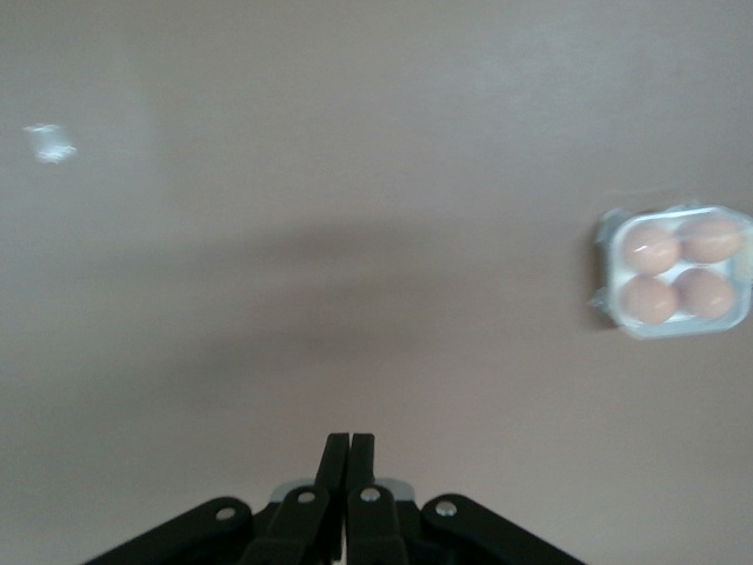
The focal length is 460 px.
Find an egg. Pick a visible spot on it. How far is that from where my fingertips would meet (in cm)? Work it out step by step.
Where the fingertips would meet: at (351, 460), depth ≈ 16.4 cm
Egg: at (650, 300), depth ≈ 38.3 cm
Ahead = object depth − fingertip depth = 38.3 − 16.4 = 21.9 cm
Right of the fingertips ≈ 23.8 cm
Down from the fingertips ≈ -5.1 cm
Straight-line distance = √(ahead² + right² + down²) = √(21.9² + 23.8² + (-5.1)²) = 32.7 cm
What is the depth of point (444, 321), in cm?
43.7
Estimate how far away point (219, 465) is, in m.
0.49
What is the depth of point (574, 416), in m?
0.46
